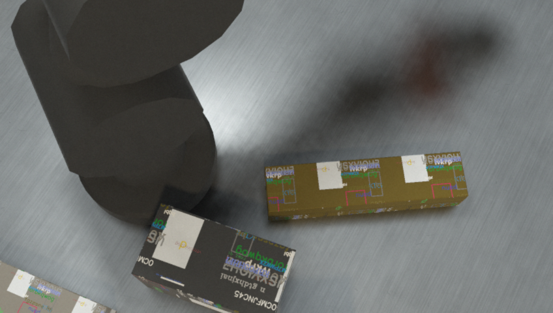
The distance between the lens and the box at pixel (364, 186) is 61.2 cm.
The point at (57, 58) sits 41.4 cm from the camera.
distance from the box at pixel (364, 186) to the point at (227, 287) is roughly 16.8 cm
The estimated distance from the point at (279, 208) to the point at (60, 58) is 26.3 cm.
In this image, the depth of the point at (372, 210) is roughly 63.4 cm.
